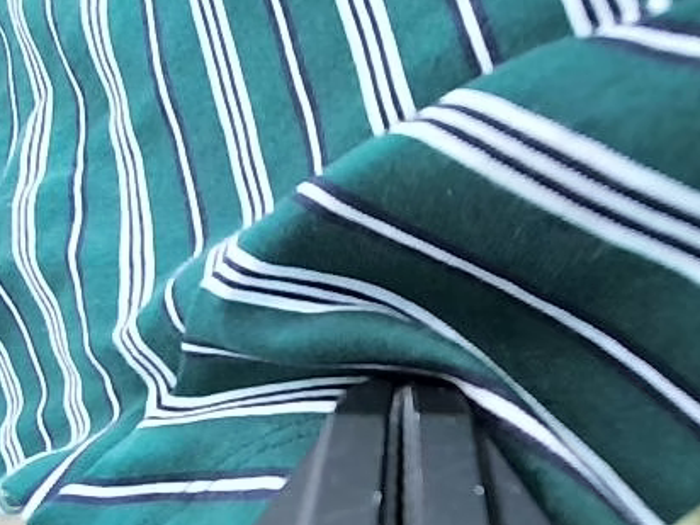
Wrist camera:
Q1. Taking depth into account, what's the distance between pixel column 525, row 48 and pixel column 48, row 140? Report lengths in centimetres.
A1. About 14cm

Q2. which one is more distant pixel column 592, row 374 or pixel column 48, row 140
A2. Pixel column 48, row 140

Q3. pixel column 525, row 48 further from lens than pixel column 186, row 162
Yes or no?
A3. No

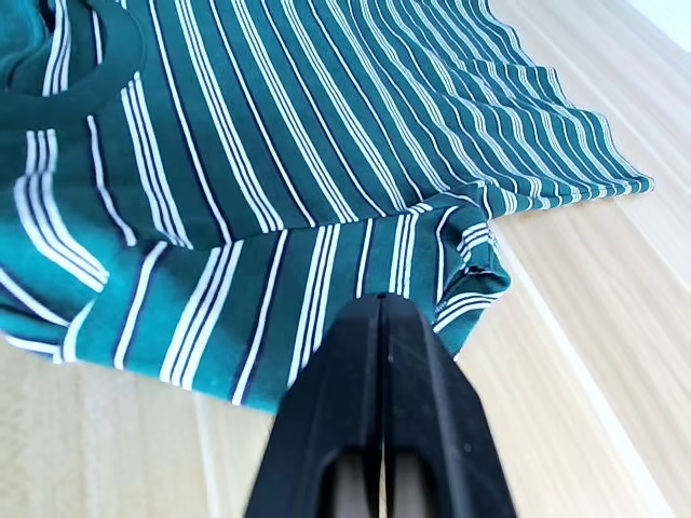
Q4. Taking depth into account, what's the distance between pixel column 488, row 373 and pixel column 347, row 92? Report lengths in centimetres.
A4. About 21cm

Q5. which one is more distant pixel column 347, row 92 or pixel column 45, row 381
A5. Pixel column 347, row 92

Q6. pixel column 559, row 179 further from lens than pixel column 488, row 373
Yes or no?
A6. Yes

